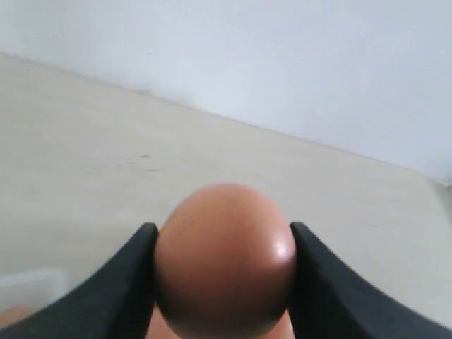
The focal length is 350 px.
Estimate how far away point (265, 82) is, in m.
0.51
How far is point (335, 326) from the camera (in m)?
0.07
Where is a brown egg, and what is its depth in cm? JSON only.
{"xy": [224, 264], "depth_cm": 8.8}
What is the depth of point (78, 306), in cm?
7.1
